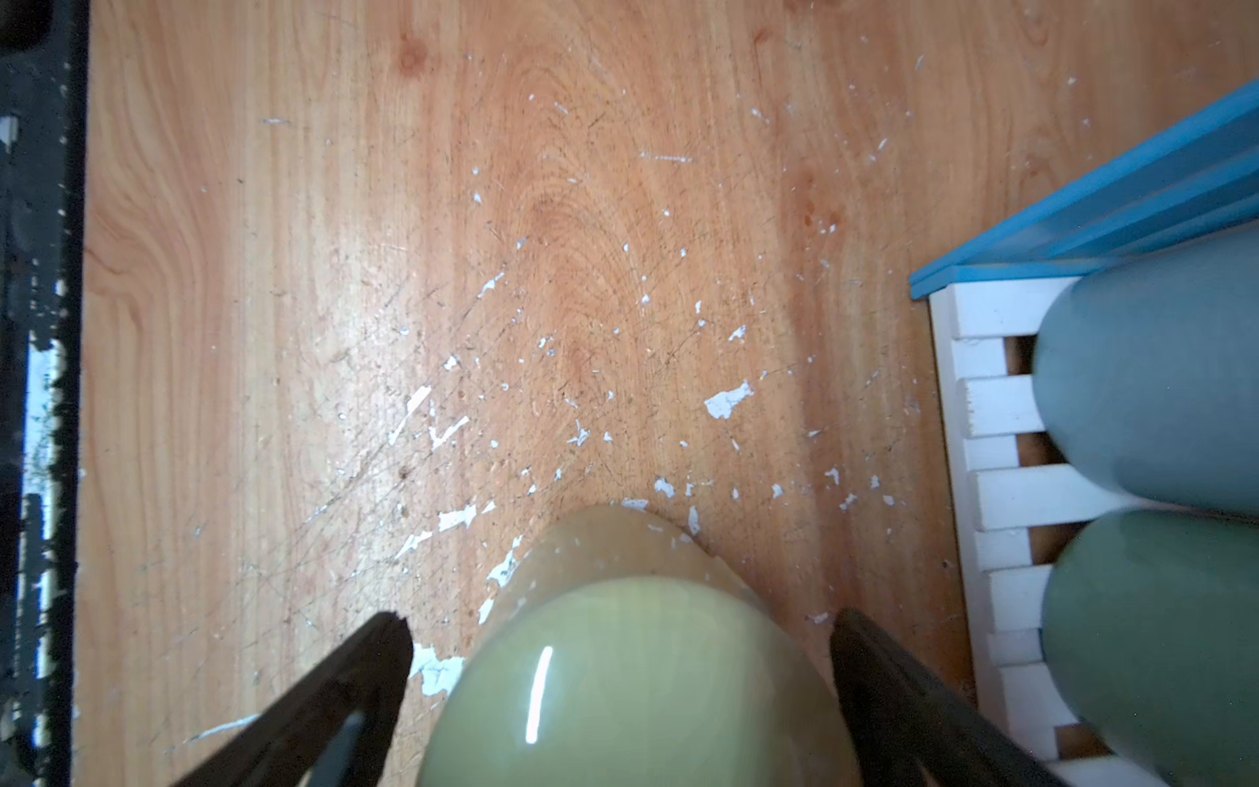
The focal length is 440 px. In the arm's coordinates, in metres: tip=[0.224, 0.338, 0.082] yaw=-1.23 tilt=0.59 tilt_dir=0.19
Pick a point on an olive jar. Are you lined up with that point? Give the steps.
Olive jar: at (633, 681)
Spot straight below the gripper: (619, 635)
Gap right in the image: about 0.000 m
Gap up in the image: about 0.003 m
Image right, in the arm's axes = (cos(yaw), sin(yaw)) = (cos(-1.23), sin(-1.23)) = (0.334, -0.942)
Image up, in the arm's axes = (-sin(yaw), cos(yaw)) = (0.942, 0.334)
Move = gap right * image right + gap up * image up = 0.000 * (0.334, -0.942) + 0.003 * (0.942, 0.334) = (0.003, 0.001) m
New position = tip + move = (0.224, 0.338) + (0.003, 0.001) = (0.227, 0.339) m
Length of the move = sqrt(0.003^2 + 0.001^2) = 0.003 m
Lined up (within 0.02 m)? 0.003 < 0.02, so yes
